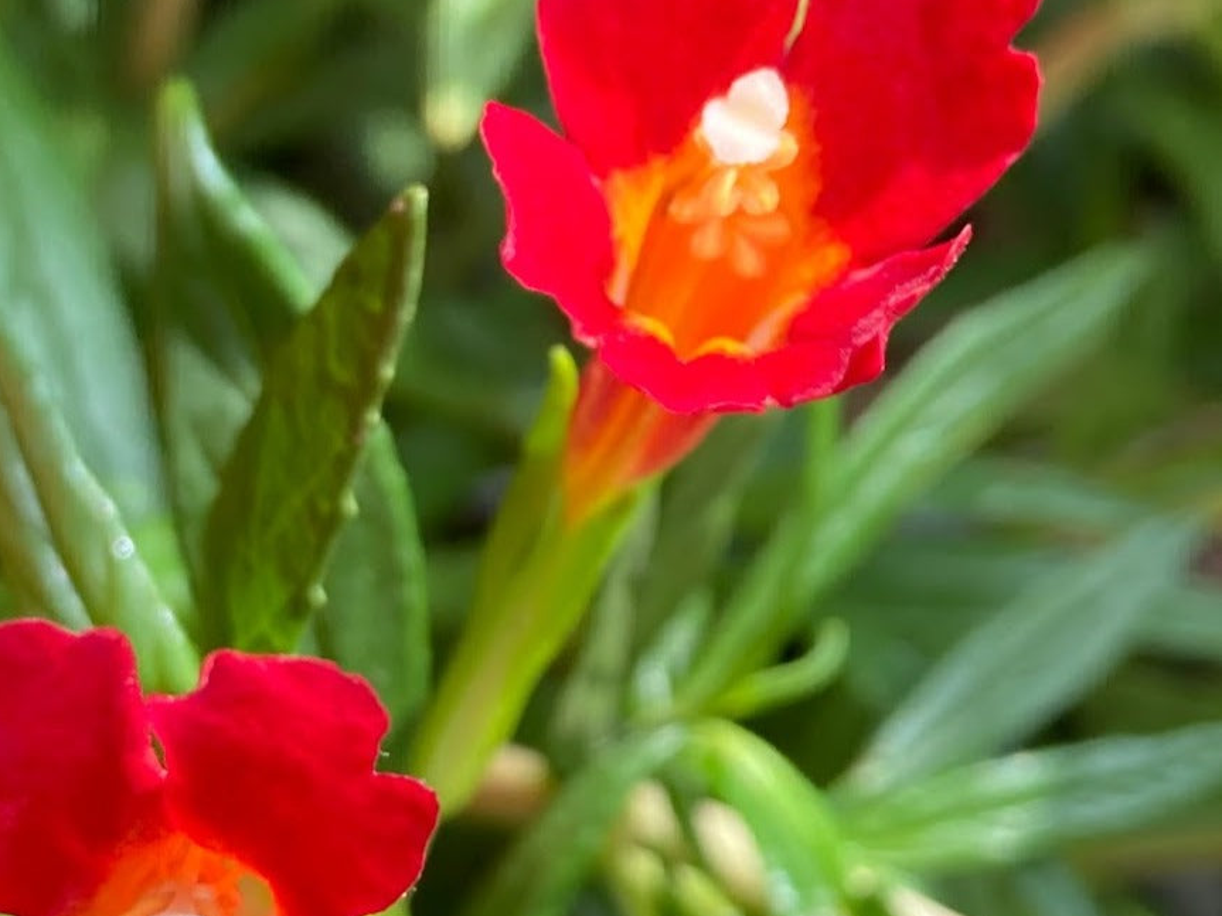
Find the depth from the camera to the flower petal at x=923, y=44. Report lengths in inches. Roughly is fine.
4 in
